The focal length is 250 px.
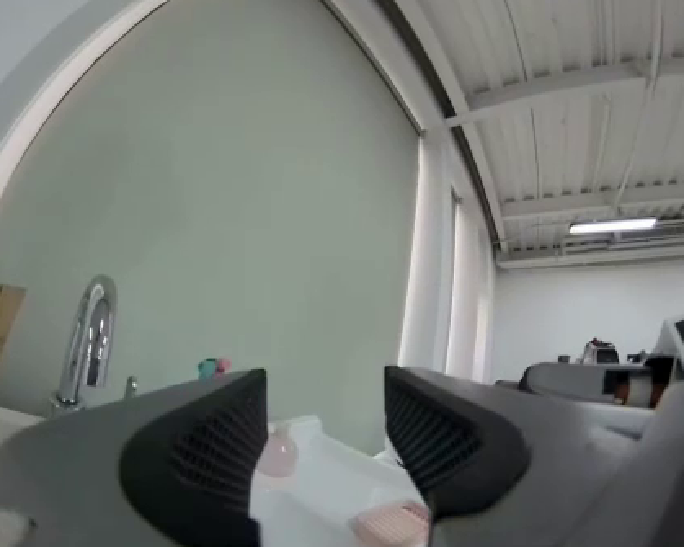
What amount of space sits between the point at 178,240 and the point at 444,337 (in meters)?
1.39

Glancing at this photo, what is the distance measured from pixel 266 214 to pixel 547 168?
117.04 inches

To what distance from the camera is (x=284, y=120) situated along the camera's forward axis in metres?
0.68

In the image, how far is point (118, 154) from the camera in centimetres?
33.6

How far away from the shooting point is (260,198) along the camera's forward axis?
617 mm

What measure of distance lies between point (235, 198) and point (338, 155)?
50.0cm

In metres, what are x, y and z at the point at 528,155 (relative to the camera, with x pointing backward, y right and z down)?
(-2.008, 1.904, -1.147)

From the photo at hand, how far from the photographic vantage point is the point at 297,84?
28.13 inches

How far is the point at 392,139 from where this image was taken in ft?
4.27

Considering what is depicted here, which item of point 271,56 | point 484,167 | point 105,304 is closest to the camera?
point 105,304

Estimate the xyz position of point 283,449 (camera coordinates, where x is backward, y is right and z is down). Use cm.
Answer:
(-38.3, -9.9, 31.6)

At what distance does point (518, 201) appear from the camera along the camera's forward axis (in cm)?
274.0

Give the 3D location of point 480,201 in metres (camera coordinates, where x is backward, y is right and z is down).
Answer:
(-2.674, 1.673, -0.836)

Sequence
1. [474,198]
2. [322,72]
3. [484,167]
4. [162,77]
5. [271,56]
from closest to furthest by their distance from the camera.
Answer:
[162,77], [271,56], [322,72], [484,167], [474,198]

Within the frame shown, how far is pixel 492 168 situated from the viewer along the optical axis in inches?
91.11

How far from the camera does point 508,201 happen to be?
2.79 meters

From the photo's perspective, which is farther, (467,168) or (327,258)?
(467,168)

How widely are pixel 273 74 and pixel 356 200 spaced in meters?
0.56

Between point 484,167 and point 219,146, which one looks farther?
point 484,167

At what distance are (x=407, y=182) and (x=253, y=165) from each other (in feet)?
3.56

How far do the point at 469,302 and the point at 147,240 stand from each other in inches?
95.24

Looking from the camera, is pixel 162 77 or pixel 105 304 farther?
pixel 162 77

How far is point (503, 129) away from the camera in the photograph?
180.0 centimetres
